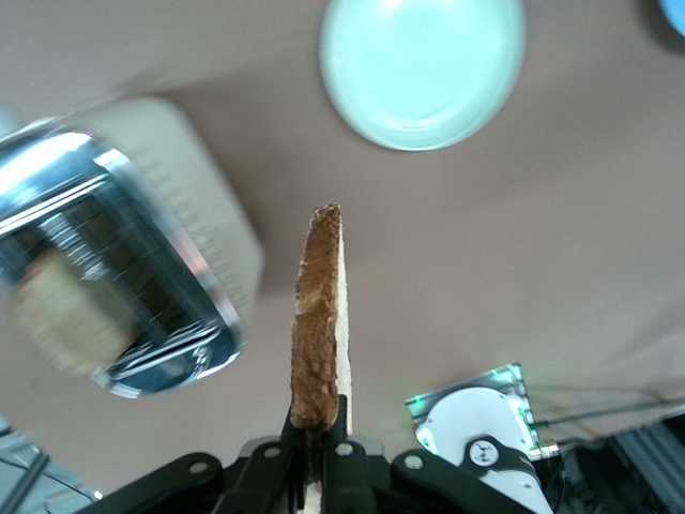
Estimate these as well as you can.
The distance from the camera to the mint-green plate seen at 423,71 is 441 millimetres.
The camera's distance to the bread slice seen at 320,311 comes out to 139 millimetres.
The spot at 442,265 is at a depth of 567 millimetres.
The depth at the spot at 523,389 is 695 millimetres.
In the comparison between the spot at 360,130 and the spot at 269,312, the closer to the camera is the spot at 360,130.
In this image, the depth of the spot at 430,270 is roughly 571 millimetres.
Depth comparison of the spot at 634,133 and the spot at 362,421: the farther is the spot at 362,421.
